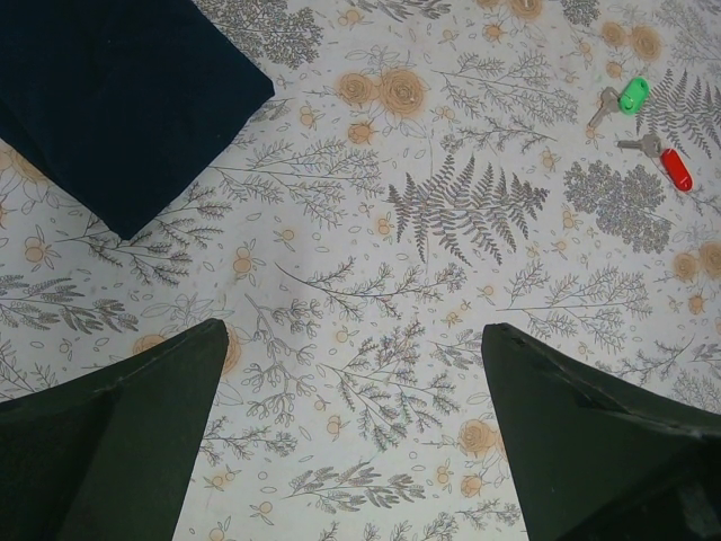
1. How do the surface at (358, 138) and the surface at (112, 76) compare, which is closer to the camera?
surface at (112, 76)
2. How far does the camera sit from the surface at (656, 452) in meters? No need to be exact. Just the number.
0.06
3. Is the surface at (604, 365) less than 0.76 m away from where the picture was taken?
Yes
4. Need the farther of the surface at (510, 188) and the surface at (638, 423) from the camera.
surface at (510, 188)
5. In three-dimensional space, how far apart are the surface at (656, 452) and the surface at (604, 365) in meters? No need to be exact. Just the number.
0.39
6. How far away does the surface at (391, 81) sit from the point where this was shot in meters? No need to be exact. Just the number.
0.38
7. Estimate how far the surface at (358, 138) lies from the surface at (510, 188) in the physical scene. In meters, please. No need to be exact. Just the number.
0.15
